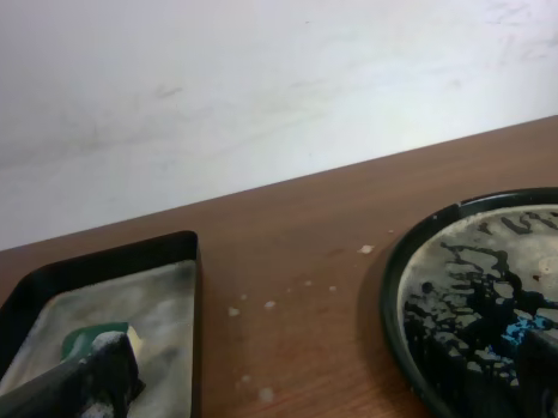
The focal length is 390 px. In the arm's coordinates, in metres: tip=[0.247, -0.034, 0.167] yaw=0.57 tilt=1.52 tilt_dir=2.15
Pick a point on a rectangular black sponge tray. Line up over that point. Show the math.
Rectangular black sponge tray: at (17, 298)
Where the gripper would land: below the picture
Offset right in the picture ~ -0.336 m
Offset up in the picture ~ 0.231 m
Picture right, in the arm's axes = (cos(yaw), sin(yaw)) = (cos(0.57), sin(0.57)) = (0.842, 0.540)
Picture up, in the arm's axes = (-sin(yaw), cos(yaw)) = (-0.540, 0.842)
Move = offset right * picture right + offset up * picture up = -0.336 * (0.842, 0.540) + 0.231 * (-0.540, 0.842) = (-0.408, 0.013) m
New position = tip + move = (0.247, -0.034) + (-0.408, 0.013) = (-0.161, -0.021) m
Length of the move = sqrt((-0.408)**2 + 0.013**2) = 0.408 m
Lined up before moving (within 0.02 m)? 0.408 >= 0.02, so no
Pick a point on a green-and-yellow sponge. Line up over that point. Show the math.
Green-and-yellow sponge: at (86, 334)
Where the gripper would land: below the picture
Offset right in the picture ~ -0.219 m
Offset up in the picture ~ 0.163 m
Picture right, in the arm's axes = (cos(yaw), sin(yaw)) = (cos(0.57), sin(0.57)) = (0.842, 0.540)
Picture up, in the arm's axes = (-sin(yaw), cos(yaw)) = (-0.540, 0.842)
Move = offset right * picture right + offset up * picture up = -0.219 * (0.842, 0.540) + 0.163 * (-0.540, 0.842) = (-0.272, 0.019) m
New position = tip + move = (0.247, -0.034) + (-0.272, 0.019) = (-0.025, -0.015) m
Length of the move = sqrt((-0.272)**2 + 0.019**2) = 0.273 m
Lined up before moving (within 0.02 m)? 0.273 >= 0.02, so no
